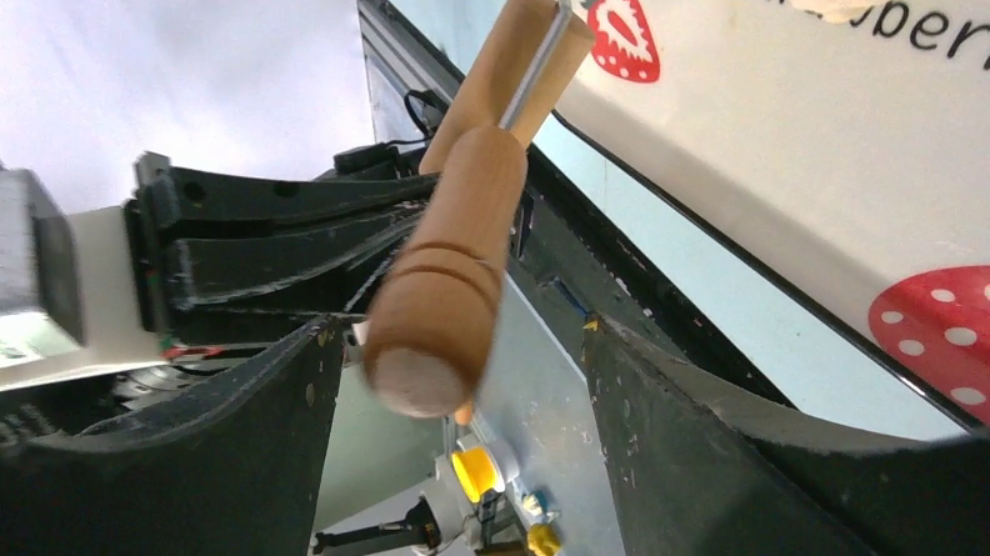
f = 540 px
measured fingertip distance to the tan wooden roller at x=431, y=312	2.9 centimetres
